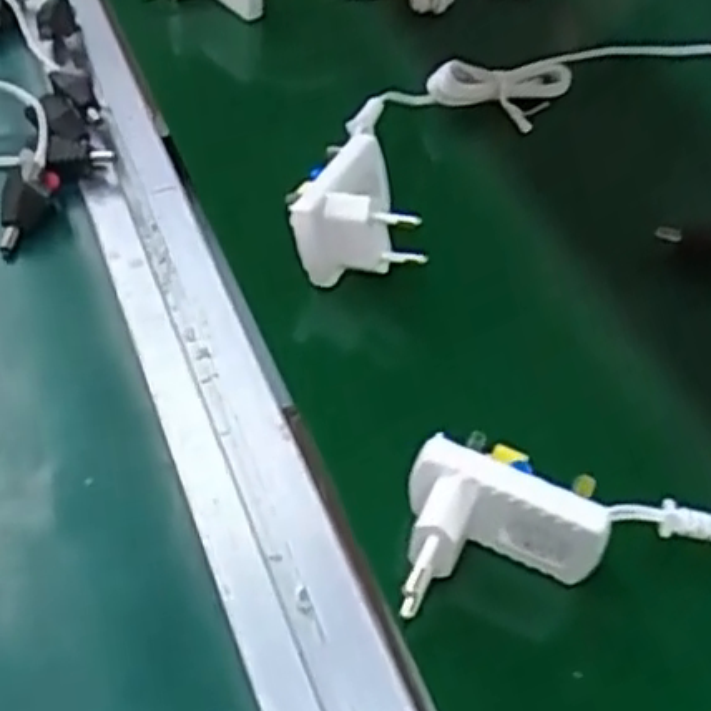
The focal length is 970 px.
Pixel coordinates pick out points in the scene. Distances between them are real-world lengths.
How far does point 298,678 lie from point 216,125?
1.352 feet

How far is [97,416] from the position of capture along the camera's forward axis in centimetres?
33.7

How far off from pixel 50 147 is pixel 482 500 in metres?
0.244

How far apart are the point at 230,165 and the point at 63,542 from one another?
0.381 metres

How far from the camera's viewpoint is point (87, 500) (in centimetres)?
31.6

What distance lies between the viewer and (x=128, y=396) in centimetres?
34.3

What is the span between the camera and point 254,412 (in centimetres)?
34.6

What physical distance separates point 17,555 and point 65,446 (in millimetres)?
40

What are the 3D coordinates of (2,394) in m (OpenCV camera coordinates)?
(-0.124, 0.014, 0.344)

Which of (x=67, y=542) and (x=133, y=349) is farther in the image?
(x=133, y=349)

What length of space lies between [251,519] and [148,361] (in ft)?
0.244

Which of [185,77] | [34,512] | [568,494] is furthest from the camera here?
[185,77]

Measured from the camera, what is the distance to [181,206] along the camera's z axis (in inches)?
16.21

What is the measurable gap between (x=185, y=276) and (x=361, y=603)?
159 mm

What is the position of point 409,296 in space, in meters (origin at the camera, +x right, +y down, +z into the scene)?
(0.028, -0.031, 0.509)

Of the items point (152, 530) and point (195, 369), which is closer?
point (152, 530)

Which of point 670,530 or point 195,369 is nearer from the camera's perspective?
point 670,530

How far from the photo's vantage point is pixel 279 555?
31.2cm

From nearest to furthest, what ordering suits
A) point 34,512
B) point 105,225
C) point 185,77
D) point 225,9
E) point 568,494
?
point 568,494, point 34,512, point 105,225, point 225,9, point 185,77

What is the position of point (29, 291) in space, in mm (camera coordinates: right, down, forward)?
(-127, -25, 380)

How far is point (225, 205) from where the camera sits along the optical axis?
0.677m

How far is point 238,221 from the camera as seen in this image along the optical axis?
688 mm

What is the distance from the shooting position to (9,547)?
1.007 ft
